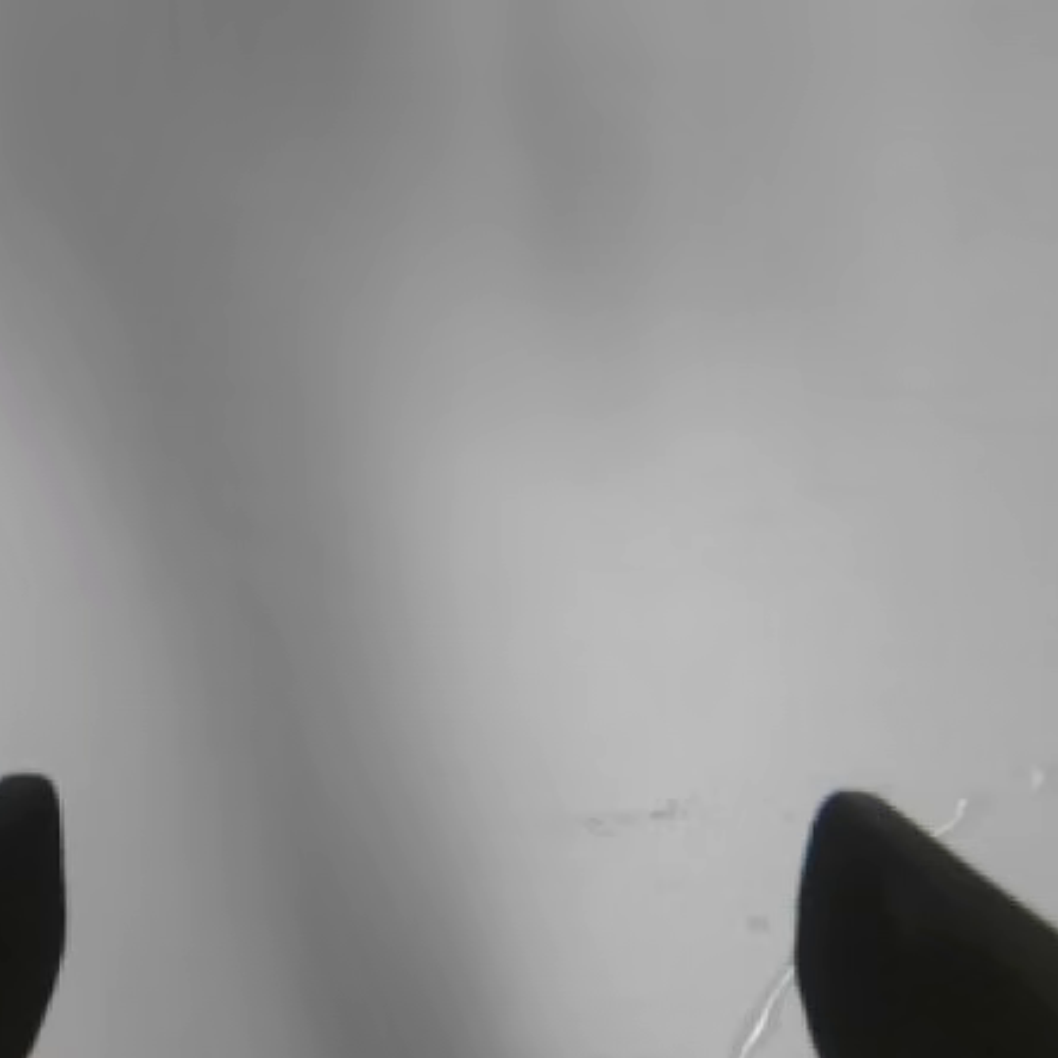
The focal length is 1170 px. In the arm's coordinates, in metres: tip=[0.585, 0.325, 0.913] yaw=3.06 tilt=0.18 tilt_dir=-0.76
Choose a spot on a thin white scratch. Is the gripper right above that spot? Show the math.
Thin white scratch: pixel (759, 1035)
Spot straight below the gripper: (516, 543)
Gap right in the image ~ 0.056 m
Gap up in the image ~ -0.109 m
Image right, in the arm's axes = (cos(yaw), sin(yaw)) = (cos(3.06), sin(3.06)) = (-0.997, 0.082)
Image up, in the arm's axes = (-sin(yaw), cos(yaw)) = (-0.082, -0.997)
Move = gap right * image right + gap up * image up = 0.056 * (-0.997, 0.082) + (-0.109) * (-0.082, -0.997) = (-0.047, 0.113) m
New position = tip + move = (0.585, 0.325) + (-0.047, 0.113) = (0.538, 0.438) m
Distance to move = sqrt((-0.047)**2 + 0.113**2) = 0.122 m
Lined up (within 0.02 m)? 0.122 >= 0.02, so no
